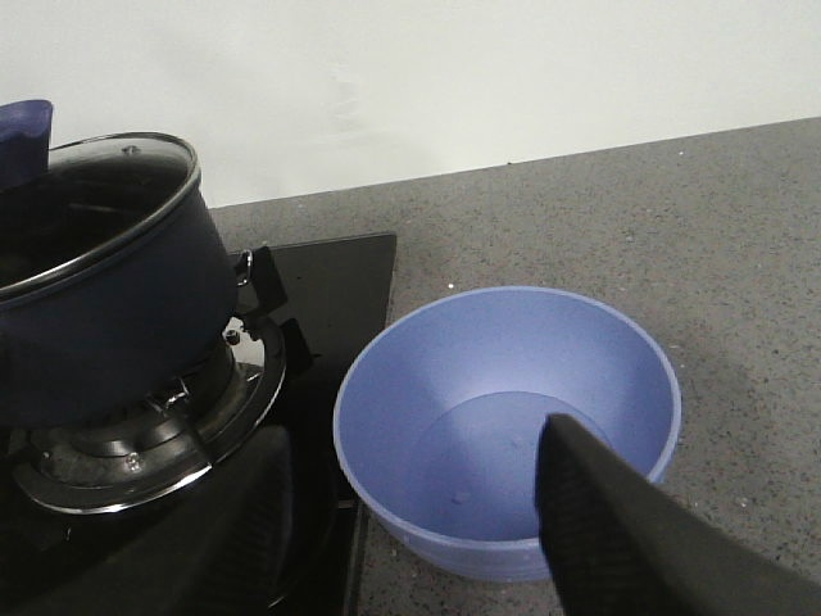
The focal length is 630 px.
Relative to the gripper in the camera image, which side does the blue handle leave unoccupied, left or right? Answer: Right
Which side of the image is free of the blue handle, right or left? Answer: Right
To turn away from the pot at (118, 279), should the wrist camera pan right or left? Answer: Right
